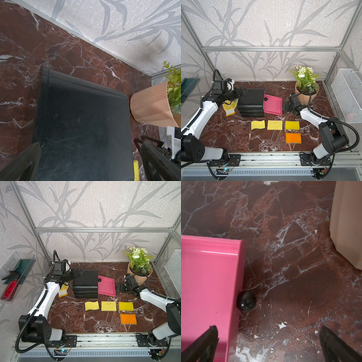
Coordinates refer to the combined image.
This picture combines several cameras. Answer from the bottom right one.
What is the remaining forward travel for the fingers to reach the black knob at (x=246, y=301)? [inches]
1.9
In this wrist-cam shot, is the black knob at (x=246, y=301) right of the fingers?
nope
